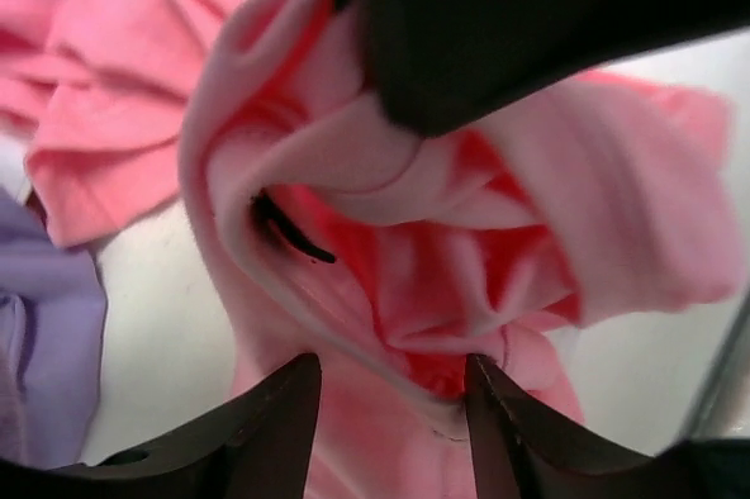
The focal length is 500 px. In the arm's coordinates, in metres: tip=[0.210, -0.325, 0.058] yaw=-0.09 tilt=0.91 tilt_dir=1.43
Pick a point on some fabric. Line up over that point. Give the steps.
Fabric: at (52, 296)
Spot straight below the gripper: (389, 365)
Offset right in the picture ~ -0.130 m
Offset up in the picture ~ 0.023 m
Picture right, in the arm's axes = (cos(yaw), sin(yaw)) = (cos(-0.09), sin(-0.09)) = (0.996, -0.090)
Picture up, in the arm's axes = (-sin(yaw), cos(yaw)) = (0.090, 0.996)
Move = offset right * picture right + offset up * picture up = -0.130 * (0.996, -0.090) + 0.023 * (0.090, 0.996) = (-0.127, 0.035) m
New position = tip + move = (0.210, -0.325) + (-0.127, 0.035) = (0.083, -0.290) m
Length of the move = sqrt((-0.127)**2 + 0.035**2) = 0.132 m
Lined up to begin with (within 0.02 m)? 0.132 >= 0.02, so no
